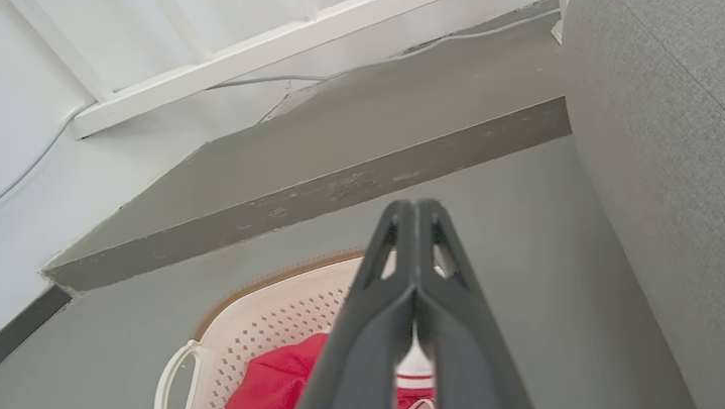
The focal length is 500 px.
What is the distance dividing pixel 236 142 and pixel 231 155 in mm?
41

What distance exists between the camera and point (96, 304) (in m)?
0.912

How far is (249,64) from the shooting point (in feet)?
2.601

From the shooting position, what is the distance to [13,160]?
0.827 metres

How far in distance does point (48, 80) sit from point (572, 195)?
0.838m

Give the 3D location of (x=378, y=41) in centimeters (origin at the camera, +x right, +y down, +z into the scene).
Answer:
(3.7, -33.8, 99.8)

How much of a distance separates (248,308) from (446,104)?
1.447 feet

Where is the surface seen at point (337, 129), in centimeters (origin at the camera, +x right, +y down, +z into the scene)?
(-4.1, -13.4, 86.8)

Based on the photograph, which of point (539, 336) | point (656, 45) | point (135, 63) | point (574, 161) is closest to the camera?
point (656, 45)

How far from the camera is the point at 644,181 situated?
315 millimetres

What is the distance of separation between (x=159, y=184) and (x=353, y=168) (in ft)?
1.437

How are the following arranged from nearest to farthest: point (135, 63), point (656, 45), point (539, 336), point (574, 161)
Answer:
point (656, 45)
point (539, 336)
point (574, 161)
point (135, 63)

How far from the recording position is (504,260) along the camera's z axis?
61.3 cm

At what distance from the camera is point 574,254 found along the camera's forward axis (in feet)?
1.883

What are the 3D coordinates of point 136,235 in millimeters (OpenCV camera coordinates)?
(-383, 52, 874)

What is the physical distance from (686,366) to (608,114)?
18.7 cm

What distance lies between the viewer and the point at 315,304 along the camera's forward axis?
58.1 centimetres

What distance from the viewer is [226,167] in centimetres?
92.8

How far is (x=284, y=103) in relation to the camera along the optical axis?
1043mm

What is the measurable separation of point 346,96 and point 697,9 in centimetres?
70.7

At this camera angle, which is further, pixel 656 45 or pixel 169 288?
pixel 169 288

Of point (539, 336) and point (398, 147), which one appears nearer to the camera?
point (539, 336)

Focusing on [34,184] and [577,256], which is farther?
[34,184]
